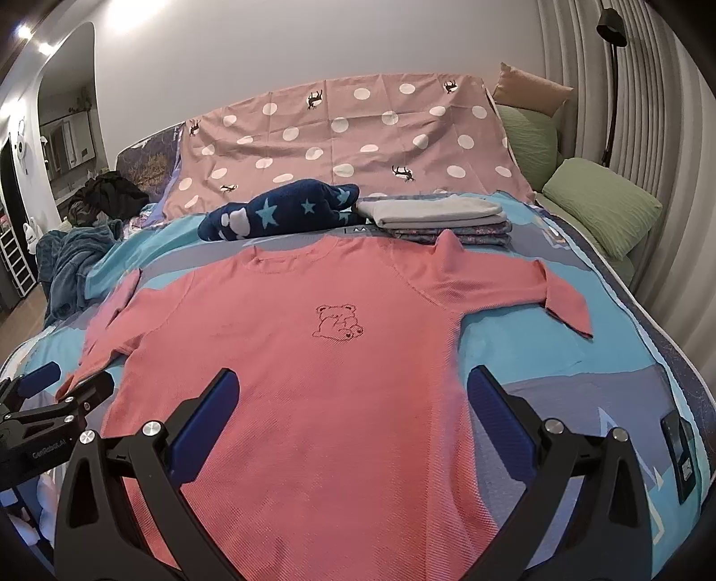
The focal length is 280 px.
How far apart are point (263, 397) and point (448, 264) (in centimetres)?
25.9

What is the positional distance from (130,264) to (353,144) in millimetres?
893

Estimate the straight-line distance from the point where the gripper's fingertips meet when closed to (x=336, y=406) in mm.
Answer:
92

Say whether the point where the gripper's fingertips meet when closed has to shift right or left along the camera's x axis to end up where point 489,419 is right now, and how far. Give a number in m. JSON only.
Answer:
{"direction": "right", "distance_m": 0.050}

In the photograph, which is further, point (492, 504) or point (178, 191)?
point (178, 191)

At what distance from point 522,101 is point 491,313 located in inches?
49.56

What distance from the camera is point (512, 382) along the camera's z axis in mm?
209

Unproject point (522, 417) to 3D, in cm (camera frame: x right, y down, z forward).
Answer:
(5.2, 4.0, 6.8)

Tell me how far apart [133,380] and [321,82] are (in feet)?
4.14

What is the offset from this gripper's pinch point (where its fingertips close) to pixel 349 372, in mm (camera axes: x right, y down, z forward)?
(-6, 34, 99)

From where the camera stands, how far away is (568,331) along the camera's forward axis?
259 mm

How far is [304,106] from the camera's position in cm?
95.9

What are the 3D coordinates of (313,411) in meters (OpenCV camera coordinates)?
(-0.032, 0.094, 0.198)

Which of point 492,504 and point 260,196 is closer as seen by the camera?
point 492,504

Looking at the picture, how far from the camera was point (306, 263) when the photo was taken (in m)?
0.37

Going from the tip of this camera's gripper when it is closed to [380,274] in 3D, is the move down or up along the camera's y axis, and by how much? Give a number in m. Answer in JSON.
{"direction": "up", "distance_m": 0.056}

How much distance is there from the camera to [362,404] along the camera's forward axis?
0.660ft

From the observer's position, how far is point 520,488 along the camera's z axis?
0.13 metres

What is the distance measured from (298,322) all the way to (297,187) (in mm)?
298

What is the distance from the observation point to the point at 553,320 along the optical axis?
273 mm

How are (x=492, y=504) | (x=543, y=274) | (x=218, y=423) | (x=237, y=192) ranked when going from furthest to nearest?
1. (x=237, y=192)
2. (x=543, y=274)
3. (x=492, y=504)
4. (x=218, y=423)

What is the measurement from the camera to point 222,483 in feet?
0.47

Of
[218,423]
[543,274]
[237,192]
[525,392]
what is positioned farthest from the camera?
[237,192]

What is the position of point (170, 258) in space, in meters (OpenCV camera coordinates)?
(-0.405, -0.069, 0.502)

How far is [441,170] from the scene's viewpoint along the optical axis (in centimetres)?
86.4

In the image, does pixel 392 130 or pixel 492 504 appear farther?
pixel 392 130

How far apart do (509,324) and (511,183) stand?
0.81 meters
